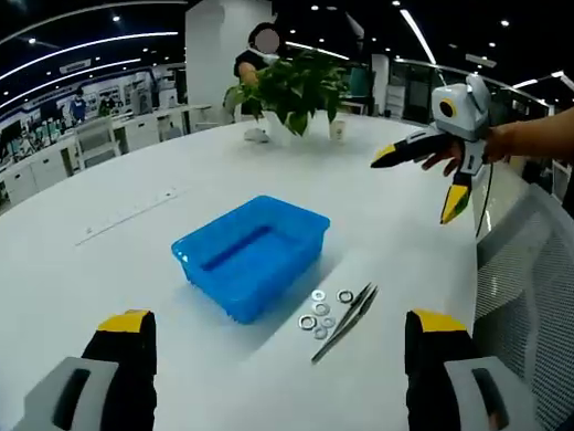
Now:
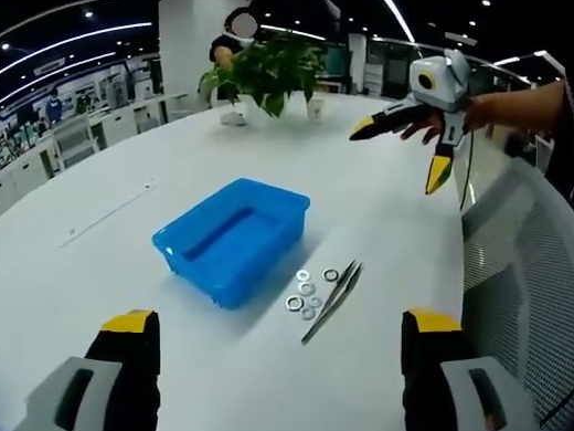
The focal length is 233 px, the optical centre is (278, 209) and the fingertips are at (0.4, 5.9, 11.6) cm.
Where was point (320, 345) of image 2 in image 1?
[330, 364]
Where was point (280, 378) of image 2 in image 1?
[288, 394]
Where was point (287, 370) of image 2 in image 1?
[296, 387]
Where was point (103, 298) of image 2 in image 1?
[114, 301]
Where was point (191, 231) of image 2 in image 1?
[210, 243]
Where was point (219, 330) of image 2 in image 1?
[231, 344]
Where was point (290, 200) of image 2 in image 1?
[310, 220]
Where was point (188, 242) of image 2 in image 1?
[206, 254]
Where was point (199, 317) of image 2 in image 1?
[212, 329]
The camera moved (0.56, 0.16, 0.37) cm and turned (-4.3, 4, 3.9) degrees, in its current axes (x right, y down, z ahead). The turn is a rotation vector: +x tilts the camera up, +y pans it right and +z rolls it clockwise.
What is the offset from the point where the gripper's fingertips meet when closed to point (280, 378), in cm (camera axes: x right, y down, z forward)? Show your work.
In image 1: (288, 394)
Lens distortion: too large to triangulate
Estimated depth ~ 16.1 cm
Right of the camera ~ 0.2 cm
Down from the camera ~ 14.4 cm
Offset = (right, down, depth) - fingertips = (0.2, 14.4, 16.1) - (0.4, 5.9, 11.6) = (-0.2, 8.5, 4.5) cm
Between the fingers? no
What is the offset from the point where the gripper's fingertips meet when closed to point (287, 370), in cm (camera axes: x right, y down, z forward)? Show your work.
In image 1: (296, 387)
Lens distortion: too large to triangulate
Estimated depth ~ 16.7 cm
Right of the camera ~ 0.8 cm
Down from the camera ~ 13.9 cm
Offset = (right, down, depth) - fingertips = (0.8, 13.9, 16.7) - (0.4, 5.9, 11.6) = (0.4, 8.0, 5.1) cm
Between the fingers? no
